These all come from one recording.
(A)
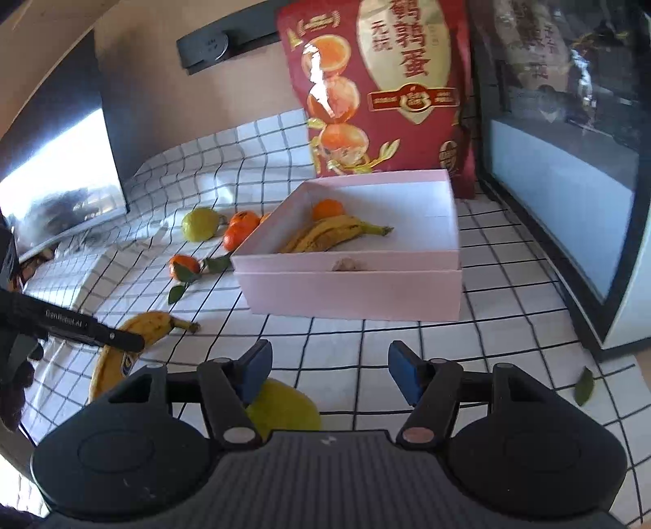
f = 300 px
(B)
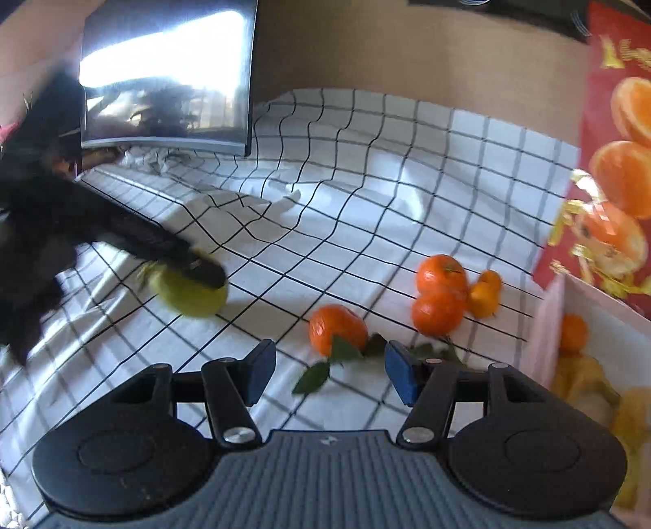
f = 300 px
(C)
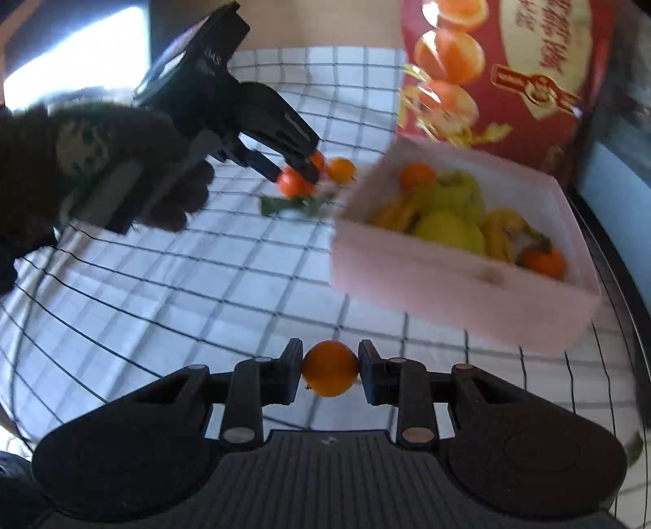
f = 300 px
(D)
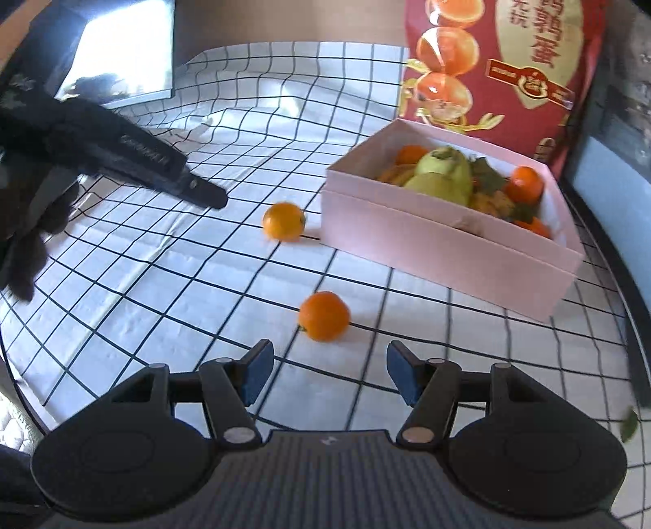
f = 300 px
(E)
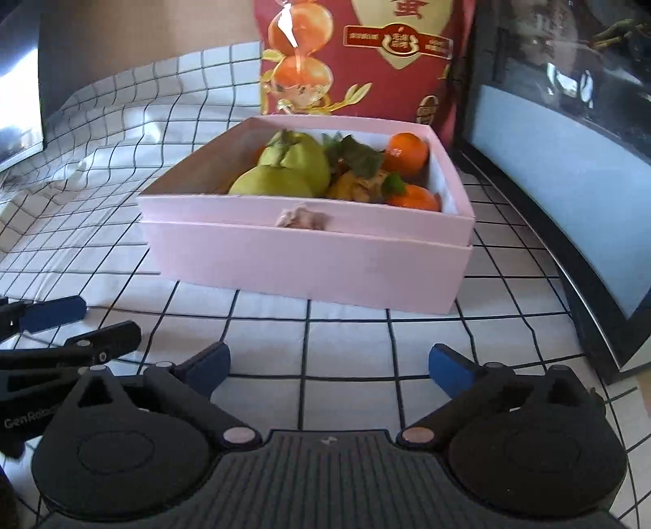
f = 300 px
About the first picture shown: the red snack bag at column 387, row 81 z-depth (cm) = 33.3
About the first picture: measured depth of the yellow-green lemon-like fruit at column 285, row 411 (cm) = 13.8
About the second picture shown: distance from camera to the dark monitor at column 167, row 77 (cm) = 35.5
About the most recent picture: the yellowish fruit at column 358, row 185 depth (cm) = 22.7
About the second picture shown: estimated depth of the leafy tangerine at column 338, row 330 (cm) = 20.2
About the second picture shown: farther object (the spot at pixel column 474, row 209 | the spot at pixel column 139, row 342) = spot at pixel column 474, row 209
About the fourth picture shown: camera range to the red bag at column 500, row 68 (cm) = 25.9
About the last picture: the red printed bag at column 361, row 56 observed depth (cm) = 26.6
